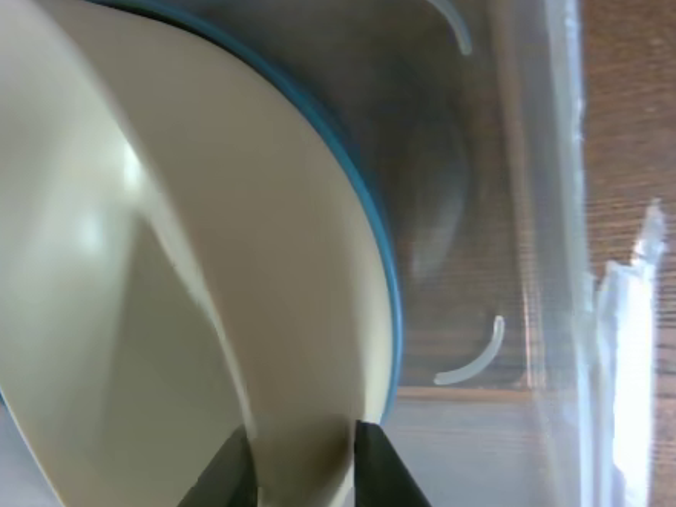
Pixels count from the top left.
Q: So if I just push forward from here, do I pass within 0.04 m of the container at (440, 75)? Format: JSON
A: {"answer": false}
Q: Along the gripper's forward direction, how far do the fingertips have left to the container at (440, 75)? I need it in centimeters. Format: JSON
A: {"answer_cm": 9.9}
